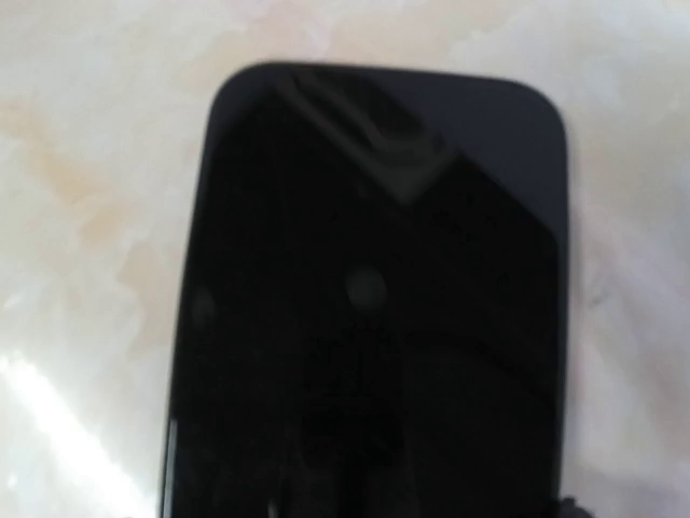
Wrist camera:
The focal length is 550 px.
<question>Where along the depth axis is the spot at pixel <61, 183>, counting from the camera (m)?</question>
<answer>0.111 meters.</answer>
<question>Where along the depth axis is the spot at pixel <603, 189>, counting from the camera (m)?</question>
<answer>0.108 meters.</answer>
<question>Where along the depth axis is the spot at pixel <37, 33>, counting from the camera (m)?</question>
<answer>0.117 meters.</answer>
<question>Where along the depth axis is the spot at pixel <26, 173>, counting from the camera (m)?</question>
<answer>0.112 meters.</answer>
